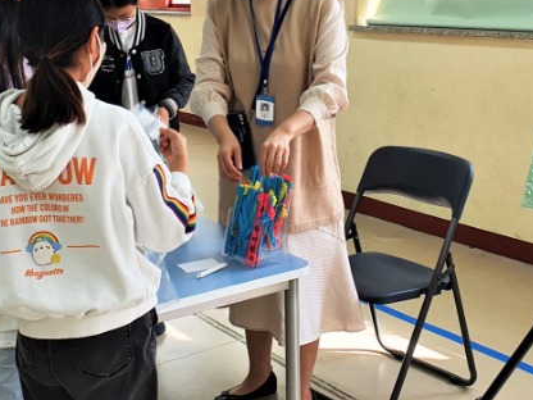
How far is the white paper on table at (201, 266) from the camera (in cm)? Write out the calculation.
Opposite edges: (182, 270), (224, 262)
Real size ≈ 10.1 cm
Size in the image = √((224 − 182)² + (270 − 262)²) = 43 px
Focal length ≈ 830 px
Depth = focal length × real size / size in the image = 830 × 10.1 / 43 = 195.0 cm
